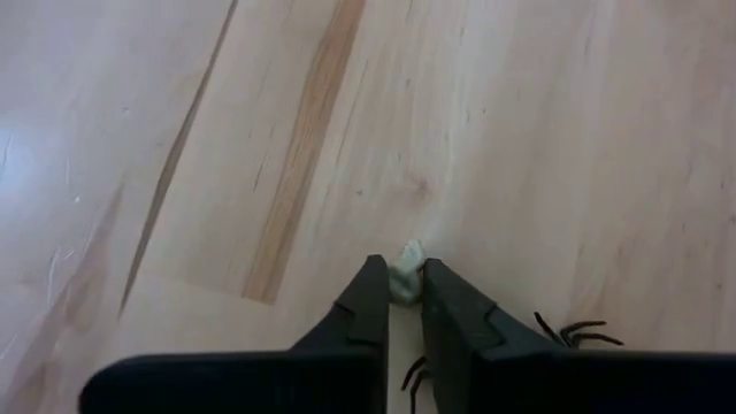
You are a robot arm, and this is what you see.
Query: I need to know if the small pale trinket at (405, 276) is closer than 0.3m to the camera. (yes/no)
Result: yes
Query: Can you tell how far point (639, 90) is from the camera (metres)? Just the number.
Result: 0.129
